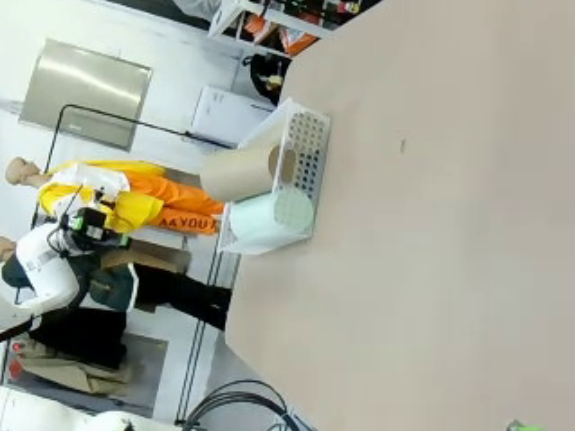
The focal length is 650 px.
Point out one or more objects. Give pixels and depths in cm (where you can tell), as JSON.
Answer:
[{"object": "brown cup", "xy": [237, 174]}, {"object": "basket", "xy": [301, 157], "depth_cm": 92.7}, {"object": "mint cup", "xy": [271, 219], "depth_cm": 89.4}]

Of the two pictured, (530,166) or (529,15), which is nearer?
(530,166)

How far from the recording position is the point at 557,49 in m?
0.512

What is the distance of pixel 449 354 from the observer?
559 millimetres

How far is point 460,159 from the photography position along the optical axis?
62.2 cm

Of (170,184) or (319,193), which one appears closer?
(319,193)

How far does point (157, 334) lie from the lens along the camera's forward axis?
447.9cm

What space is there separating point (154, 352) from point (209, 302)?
2.800 feet

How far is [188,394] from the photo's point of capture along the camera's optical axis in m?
4.548

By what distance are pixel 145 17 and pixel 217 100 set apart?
0.810 m

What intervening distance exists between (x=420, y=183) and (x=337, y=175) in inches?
9.39

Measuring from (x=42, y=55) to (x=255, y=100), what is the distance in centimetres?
151.9

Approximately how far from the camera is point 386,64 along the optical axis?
0.850 meters

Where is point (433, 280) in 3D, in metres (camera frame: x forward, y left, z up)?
(0.614, -0.140, -0.062)

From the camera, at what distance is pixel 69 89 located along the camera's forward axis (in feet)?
14.015

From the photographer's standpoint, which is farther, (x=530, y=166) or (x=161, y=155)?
(x=161, y=155)

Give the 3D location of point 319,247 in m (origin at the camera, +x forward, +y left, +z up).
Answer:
(0.907, -0.045, -0.045)

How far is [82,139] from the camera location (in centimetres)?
430.6
